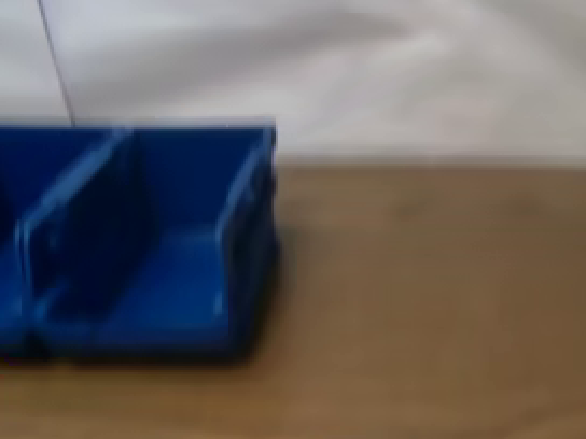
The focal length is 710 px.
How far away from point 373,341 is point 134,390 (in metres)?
0.127

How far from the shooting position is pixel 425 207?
530 millimetres

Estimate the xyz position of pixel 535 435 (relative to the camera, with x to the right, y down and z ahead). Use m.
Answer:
(0.114, 0.102, 0.314)

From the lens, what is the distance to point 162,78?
0.593 m

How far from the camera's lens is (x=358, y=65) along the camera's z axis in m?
0.560

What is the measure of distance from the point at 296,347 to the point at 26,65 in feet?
1.157

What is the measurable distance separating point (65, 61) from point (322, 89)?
0.654ft

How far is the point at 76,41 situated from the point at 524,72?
346 mm

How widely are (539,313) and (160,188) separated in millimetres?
262

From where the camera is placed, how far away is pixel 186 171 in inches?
19.29

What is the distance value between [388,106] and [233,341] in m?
0.279

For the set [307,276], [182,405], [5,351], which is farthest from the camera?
[307,276]

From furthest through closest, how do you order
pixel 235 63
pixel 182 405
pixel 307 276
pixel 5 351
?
1. pixel 235 63
2. pixel 307 276
3. pixel 5 351
4. pixel 182 405

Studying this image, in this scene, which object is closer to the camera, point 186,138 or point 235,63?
point 186,138

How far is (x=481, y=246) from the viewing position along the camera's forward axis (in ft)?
1.555

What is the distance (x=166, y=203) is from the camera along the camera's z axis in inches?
19.78

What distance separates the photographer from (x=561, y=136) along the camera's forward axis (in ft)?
1.826

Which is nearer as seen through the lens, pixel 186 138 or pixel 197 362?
pixel 197 362

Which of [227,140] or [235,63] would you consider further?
[235,63]

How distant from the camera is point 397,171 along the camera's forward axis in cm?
59.2

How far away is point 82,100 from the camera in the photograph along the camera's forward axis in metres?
0.615

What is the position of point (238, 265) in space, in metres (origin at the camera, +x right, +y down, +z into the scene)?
(-0.027, 0.025, 0.377)

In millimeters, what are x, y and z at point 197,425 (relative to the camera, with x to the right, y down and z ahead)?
(-45, 99, 347)
